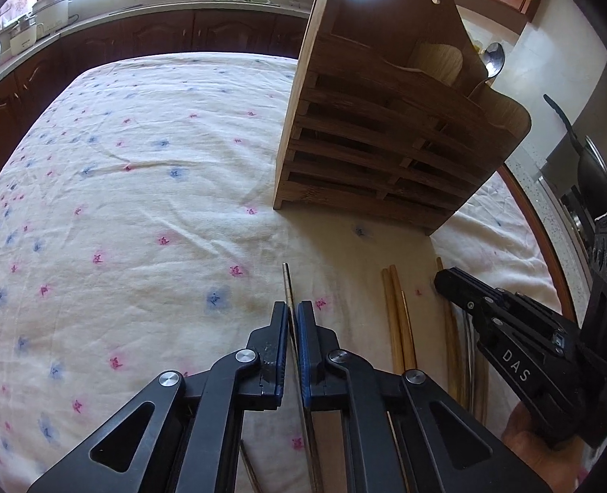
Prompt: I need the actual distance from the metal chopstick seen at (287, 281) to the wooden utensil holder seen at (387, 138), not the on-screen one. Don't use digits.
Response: Ten centimetres.

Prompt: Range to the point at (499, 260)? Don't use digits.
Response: Twenty-two centimetres.

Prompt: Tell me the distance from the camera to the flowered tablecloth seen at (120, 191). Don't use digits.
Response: Fourteen centimetres.

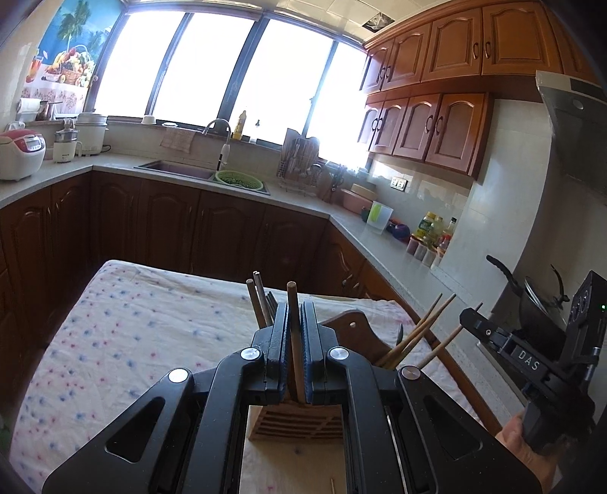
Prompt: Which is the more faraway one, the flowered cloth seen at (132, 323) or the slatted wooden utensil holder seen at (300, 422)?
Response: The flowered cloth.

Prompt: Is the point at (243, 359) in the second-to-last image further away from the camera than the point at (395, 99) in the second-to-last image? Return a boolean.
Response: False

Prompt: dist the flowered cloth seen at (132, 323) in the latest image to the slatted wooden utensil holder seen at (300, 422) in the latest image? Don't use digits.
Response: Thirty centimetres.

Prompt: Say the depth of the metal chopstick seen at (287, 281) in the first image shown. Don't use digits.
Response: Fourteen centimetres.

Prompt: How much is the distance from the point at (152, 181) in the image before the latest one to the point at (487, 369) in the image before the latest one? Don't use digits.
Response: Thirty centimetres.

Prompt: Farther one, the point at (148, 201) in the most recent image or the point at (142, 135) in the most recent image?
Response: The point at (142, 135) in the most recent image.

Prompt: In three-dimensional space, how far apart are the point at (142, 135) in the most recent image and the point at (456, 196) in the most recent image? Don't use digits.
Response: Two hundred fourteen centimetres.

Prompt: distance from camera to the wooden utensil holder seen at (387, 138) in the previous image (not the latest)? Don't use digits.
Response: Twelve centimetres.

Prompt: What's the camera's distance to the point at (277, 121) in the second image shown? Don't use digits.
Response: One hundred sixty-nine centimetres.

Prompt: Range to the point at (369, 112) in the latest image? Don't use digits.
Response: One hundred fifty-six centimetres.

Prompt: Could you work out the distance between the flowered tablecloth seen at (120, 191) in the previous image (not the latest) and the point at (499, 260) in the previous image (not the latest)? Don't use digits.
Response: Thirty-seven centimetres.

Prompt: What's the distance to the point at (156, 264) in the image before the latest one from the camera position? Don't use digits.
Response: Twelve centimetres.

